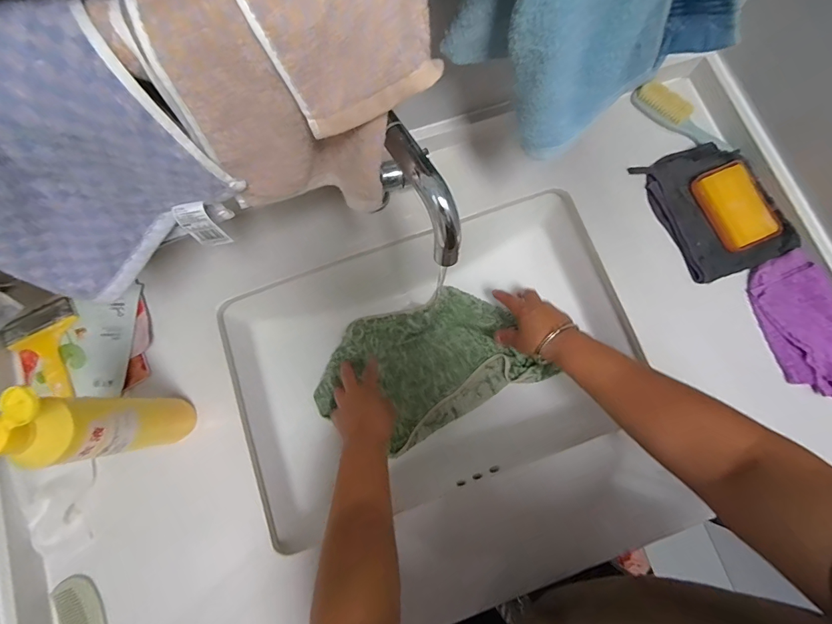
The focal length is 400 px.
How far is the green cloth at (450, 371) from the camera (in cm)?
65.7
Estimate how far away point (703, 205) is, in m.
0.541
